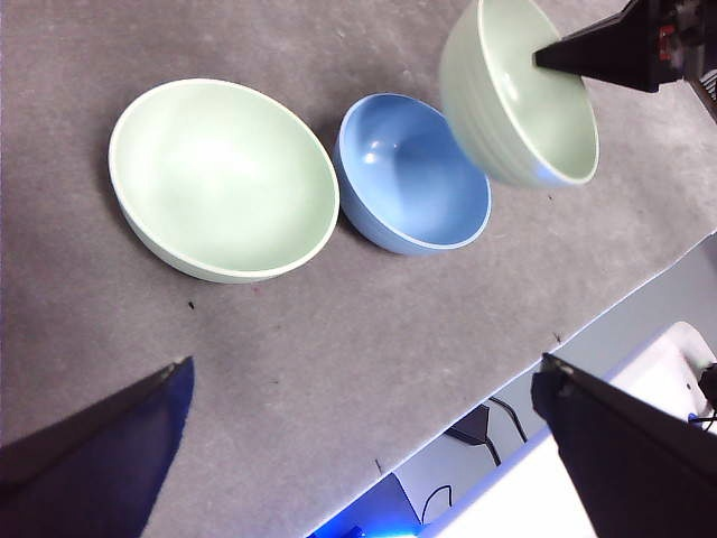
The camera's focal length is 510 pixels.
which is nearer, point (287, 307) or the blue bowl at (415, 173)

That's point (287, 307).

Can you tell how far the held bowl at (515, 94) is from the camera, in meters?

Somewhere near 0.394 meters.

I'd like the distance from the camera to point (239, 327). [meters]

0.330 meters from the camera.

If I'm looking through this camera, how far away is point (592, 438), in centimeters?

Estimated at 10.3 centimeters.

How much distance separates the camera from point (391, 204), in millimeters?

Approximately 425 millimeters.

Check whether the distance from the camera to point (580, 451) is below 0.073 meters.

No.

